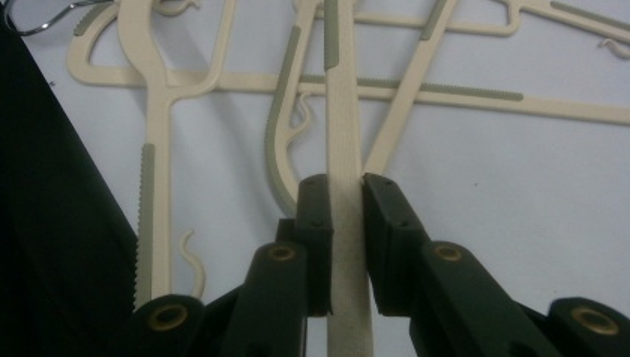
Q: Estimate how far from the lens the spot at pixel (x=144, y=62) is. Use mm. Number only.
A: 196
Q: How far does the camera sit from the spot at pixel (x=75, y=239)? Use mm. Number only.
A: 174
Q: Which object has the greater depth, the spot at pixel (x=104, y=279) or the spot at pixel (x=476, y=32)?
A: spot at pixel (x=476, y=32)
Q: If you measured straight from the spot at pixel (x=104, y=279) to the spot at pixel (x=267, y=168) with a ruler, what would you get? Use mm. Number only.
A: 104
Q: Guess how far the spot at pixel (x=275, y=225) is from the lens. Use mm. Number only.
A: 185
